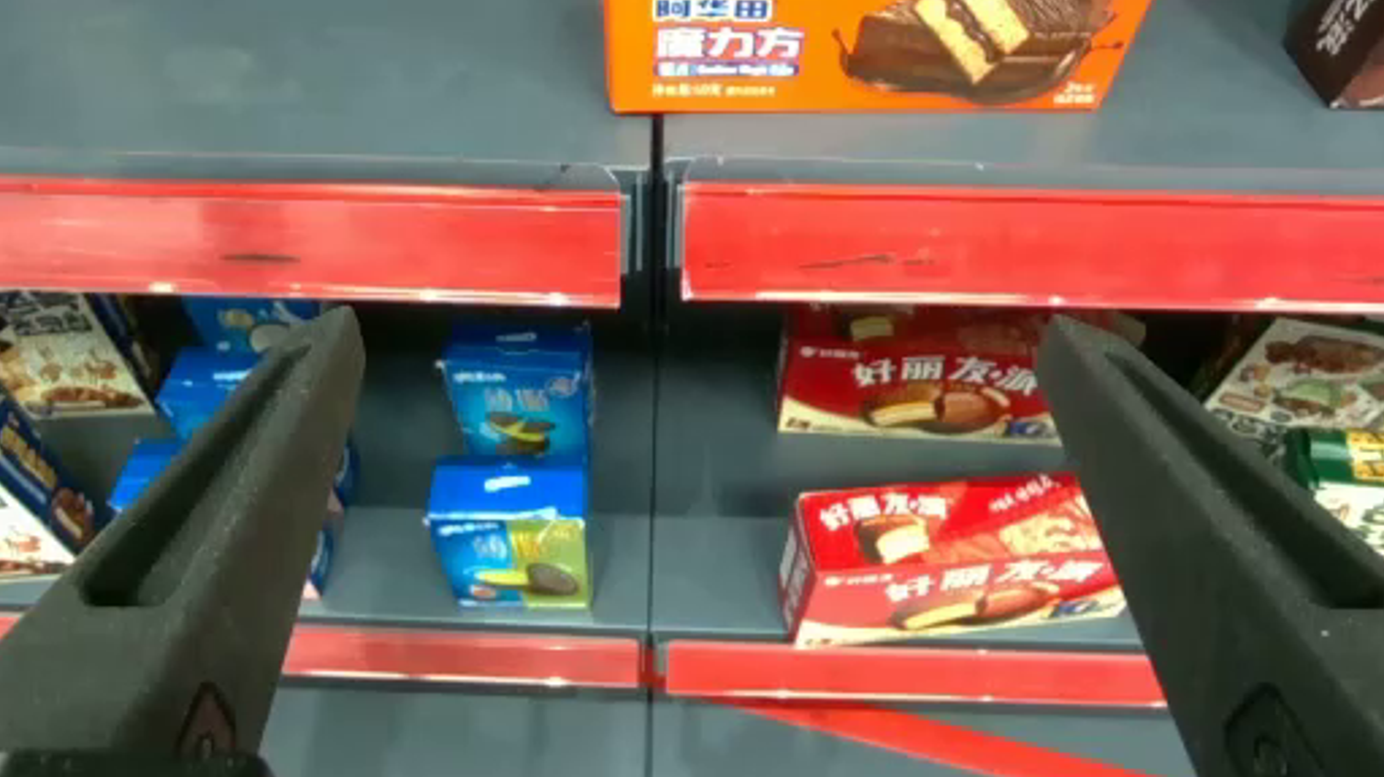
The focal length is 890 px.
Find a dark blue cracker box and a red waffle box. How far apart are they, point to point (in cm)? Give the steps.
Dark blue cracker box: pixel (518, 369), depth ≈ 58.4 cm
Red waffle box: pixel (922, 559), depth ≈ 53.6 cm
Offset across the image ≈ 27.7 cm
Depth offset = 58.4 − 53.6 = 4.8 cm
Straight-line distance = √(offset across the image² + depth offset²) = √(27.7² + 4.8²) = 28.1 cm
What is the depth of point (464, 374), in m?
0.587
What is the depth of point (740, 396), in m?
0.725
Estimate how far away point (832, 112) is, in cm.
31.4
